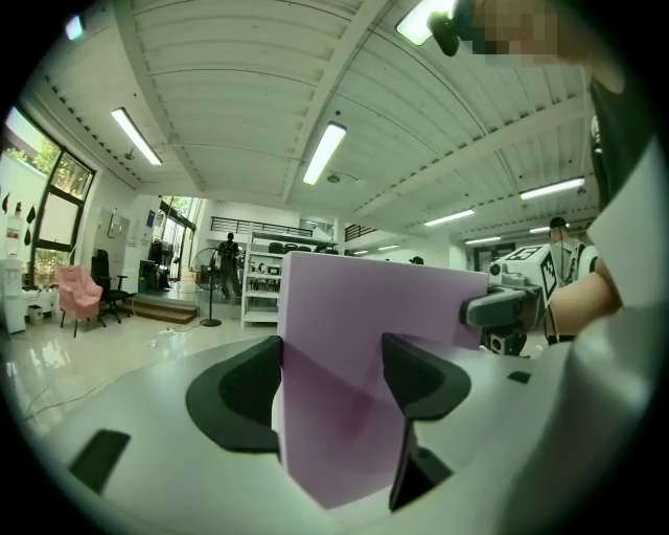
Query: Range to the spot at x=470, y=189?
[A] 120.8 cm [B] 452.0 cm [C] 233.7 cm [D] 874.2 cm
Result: [C]
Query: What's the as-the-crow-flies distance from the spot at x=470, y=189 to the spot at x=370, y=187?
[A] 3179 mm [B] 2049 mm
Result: [B]
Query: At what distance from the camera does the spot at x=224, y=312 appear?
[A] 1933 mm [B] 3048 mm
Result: [B]
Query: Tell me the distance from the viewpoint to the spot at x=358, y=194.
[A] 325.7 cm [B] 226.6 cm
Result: [A]
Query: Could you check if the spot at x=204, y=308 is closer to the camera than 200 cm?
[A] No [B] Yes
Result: [A]
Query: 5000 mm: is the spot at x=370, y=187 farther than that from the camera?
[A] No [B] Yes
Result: [A]
